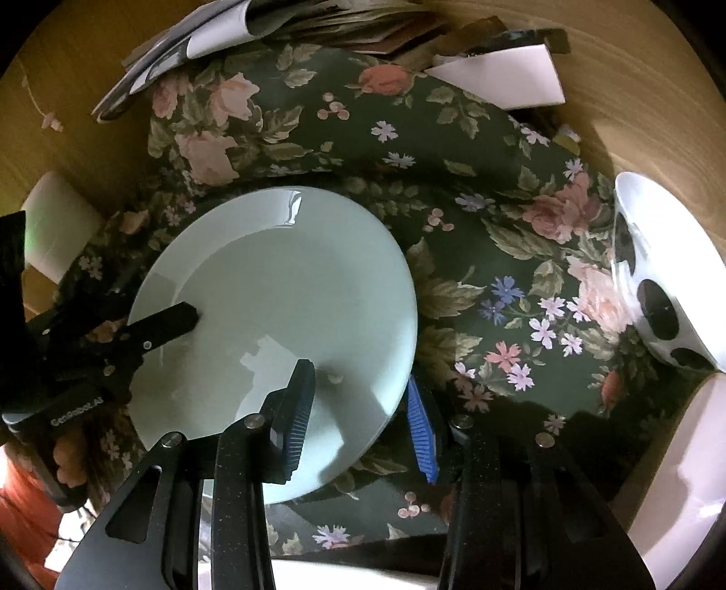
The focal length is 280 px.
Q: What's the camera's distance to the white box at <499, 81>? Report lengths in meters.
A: 0.093
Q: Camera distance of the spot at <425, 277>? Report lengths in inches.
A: 5.5
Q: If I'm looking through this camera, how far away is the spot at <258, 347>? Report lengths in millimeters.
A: 139
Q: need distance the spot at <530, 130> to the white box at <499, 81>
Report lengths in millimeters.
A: 30
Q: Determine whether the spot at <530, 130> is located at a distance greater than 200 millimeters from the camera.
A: no
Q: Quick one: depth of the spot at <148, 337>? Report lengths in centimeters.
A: 12.0
